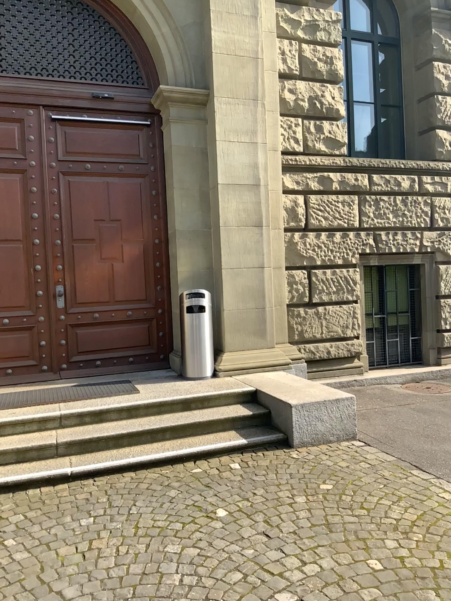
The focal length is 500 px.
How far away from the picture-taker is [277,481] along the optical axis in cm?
377

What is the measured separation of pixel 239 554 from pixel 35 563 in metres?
1.15

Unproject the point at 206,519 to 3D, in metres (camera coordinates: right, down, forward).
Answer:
(-0.11, 1.45, 3.23)

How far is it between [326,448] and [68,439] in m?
2.29

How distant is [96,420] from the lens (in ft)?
15.5

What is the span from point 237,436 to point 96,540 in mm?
1802

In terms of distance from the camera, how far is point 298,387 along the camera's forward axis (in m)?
4.97

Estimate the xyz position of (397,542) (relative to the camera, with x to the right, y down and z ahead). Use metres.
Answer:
(0.98, 1.41, 2.85)

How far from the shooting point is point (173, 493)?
3.63 m

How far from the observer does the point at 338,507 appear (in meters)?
3.31

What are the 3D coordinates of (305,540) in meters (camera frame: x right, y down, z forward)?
(0.47, 1.44, 2.93)

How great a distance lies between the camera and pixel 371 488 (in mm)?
3580

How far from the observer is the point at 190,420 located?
4.80 metres

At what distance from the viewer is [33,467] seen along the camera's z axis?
4.00 meters

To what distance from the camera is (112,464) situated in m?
4.07
